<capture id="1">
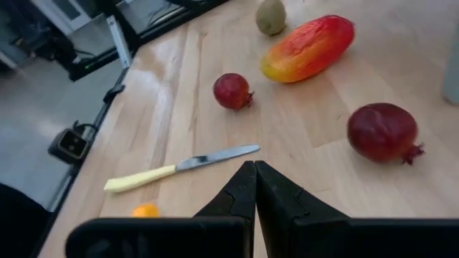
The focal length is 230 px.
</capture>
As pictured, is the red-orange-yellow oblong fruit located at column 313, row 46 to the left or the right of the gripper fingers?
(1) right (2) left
(1) right
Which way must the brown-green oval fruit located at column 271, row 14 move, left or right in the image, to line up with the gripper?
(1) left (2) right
(1) left
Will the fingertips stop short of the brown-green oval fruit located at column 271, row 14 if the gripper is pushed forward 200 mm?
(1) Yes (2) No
(1) Yes
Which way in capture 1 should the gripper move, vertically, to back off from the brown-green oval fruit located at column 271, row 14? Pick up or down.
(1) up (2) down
(2) down
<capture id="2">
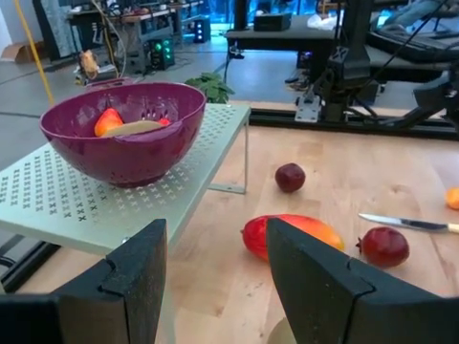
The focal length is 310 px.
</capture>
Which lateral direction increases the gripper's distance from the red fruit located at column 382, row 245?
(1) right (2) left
(2) left
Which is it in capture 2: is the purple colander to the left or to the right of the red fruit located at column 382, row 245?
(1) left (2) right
(1) left
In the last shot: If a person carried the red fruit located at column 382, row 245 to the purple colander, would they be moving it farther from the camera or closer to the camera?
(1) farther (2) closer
(2) closer
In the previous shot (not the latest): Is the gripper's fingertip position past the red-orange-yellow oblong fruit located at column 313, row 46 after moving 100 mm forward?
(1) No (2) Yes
(1) No
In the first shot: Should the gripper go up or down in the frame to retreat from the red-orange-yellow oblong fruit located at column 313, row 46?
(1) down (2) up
(1) down
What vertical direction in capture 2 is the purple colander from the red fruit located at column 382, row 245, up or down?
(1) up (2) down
(1) up
